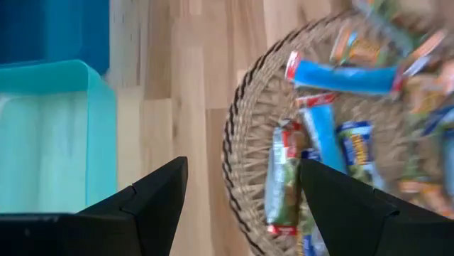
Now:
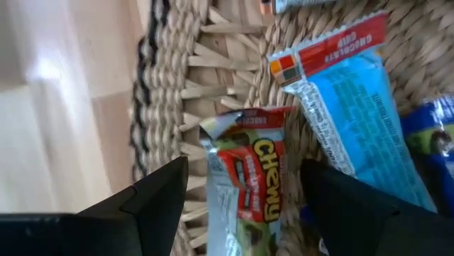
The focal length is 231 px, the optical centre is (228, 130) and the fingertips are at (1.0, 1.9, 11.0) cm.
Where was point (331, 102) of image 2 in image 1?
[314, 118]
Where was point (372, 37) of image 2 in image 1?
[330, 100]
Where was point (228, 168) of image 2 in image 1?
[283, 138]
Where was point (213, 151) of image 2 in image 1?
[279, 132]
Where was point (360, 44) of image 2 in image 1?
[326, 101]
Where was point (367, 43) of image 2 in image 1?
[328, 101]
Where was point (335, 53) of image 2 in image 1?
[317, 102]
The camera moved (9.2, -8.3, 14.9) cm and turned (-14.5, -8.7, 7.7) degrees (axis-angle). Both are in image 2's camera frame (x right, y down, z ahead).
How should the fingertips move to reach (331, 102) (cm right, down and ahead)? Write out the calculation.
Match in image 1: (314, 118)
Lens distortion: small
Corrected for the turn = (314, 118) rotated by (14.5, 8.7, -7.7) degrees = (356, 38)
Disparity in y = 38 - 102 = -64 px
Pixels from centre = 38 - 130 = -92 px
Depth = (focal length * move down - pixels from centre * move ahead) / disparity = (231 * (-8.3) - (-92) * 14.9) / (-64) = (-1917.3 - (-1370.8)) / (-64) = -546.5 / (-64) = 8.5 cm
Right of the camera = (x - centre x) * depth / focal length = (331 - 228) * 8.5 / 231 = 3.8 cm
Down from the camera = (y - centre y) * depth / focal length = (102 - 130) * 8.5 / 231 = -1.0 cm
From the fingertips = (right, down, depth) - fingertips = (3.8, -1.0, 8.5) - (1.0, 1.9, 11.0) = (2.8, -2.9, -2.5) cm
Would the fingertips close on that exact spot? no
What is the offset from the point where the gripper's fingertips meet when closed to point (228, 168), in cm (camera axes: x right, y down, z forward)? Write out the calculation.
Match in image 1: (283, 138)
Lens distortion: small
Corrected for the turn = (283, 138) rotated by (14.5, 8.7, -7.7) degrees = (321, 67)
Disparity in y = 67 - 168 = -101 px
Pixels from centre = 67 - 130 = -63 px
Depth = (focal length * move down - pixels from centre * move ahead) / disparity = (231 * (-8.3) - (-63) * 14.9) / (-101) = (-1917.3 - (-938.7)) / (-101) = -978.6 / (-101) = 9.7 cm
Right of the camera = (x - centre x) * depth / focal length = (228 - 228) * 9.7 / 231 = 0.0 cm
Down from the camera = (y - centre y) * depth / focal length = (168 - 130) * 9.7 / 231 = 1.6 cm
From the fingertips = (right, down, depth) - fingertips = (0.0, 1.6, 9.7) - (1.0, 1.9, 11.0) = (-1.0, -0.3, -1.3) cm
Would the fingertips close on that exact spot? yes
